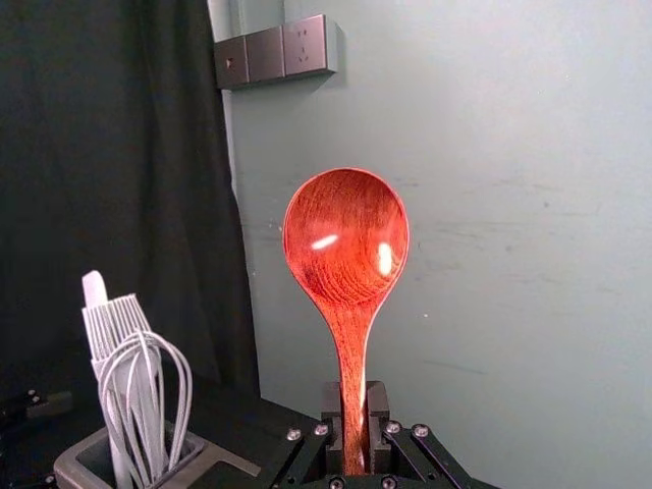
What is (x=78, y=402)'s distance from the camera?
581mm

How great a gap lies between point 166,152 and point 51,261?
29.5cm

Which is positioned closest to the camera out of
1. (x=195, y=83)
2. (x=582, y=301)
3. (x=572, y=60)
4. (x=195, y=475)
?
(x=195, y=475)

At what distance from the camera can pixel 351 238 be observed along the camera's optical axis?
0.537 ft

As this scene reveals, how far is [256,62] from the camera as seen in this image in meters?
0.747

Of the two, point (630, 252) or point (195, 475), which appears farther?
point (630, 252)

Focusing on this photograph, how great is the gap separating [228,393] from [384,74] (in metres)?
0.567

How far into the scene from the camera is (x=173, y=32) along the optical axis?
2.527ft

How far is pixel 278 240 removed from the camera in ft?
2.869

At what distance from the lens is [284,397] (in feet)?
3.192

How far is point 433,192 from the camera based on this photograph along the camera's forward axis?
2.221ft

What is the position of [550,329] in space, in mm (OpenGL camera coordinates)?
(353, -132, -624)

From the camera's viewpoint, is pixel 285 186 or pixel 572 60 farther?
pixel 285 186

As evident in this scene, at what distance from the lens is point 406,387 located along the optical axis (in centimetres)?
78.5

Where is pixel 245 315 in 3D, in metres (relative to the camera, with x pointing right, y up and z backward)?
(-0.186, -0.162, -0.932)

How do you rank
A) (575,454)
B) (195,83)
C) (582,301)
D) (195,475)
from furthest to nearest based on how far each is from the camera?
(195,83), (575,454), (582,301), (195,475)

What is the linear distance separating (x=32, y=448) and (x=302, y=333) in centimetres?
51.4

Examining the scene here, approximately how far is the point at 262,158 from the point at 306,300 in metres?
0.318

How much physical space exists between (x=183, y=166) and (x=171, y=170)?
2.6cm

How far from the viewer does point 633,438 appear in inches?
23.50

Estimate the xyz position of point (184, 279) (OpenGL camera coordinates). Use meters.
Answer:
(-0.310, -0.076, -0.885)

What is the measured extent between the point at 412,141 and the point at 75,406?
2.164 ft

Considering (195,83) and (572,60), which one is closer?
(572,60)
